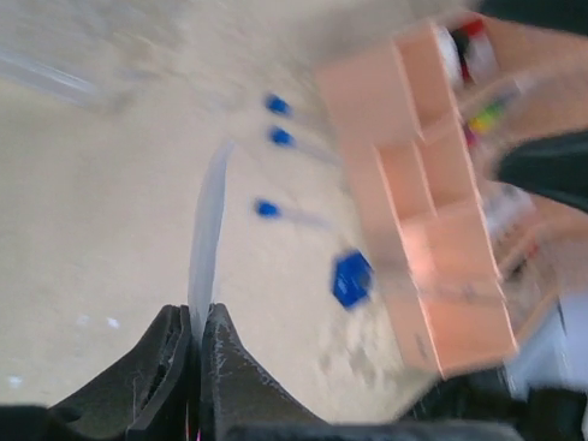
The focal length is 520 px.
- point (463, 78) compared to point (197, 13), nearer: point (197, 13)
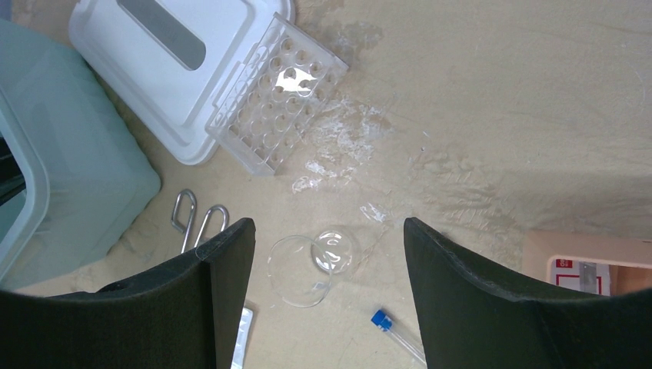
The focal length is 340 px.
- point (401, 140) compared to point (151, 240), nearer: point (401, 140)
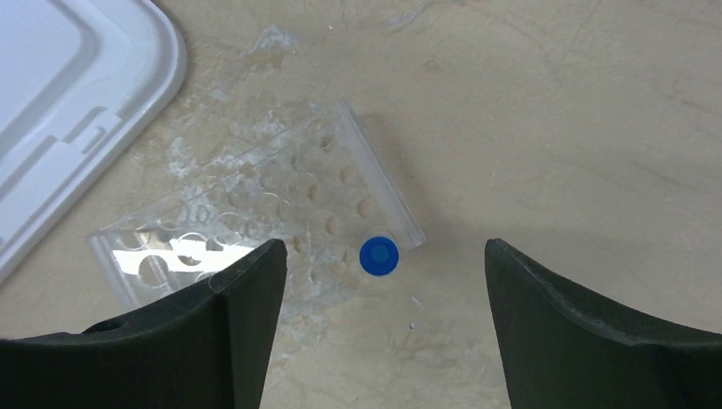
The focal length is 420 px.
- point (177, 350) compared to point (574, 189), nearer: point (177, 350)
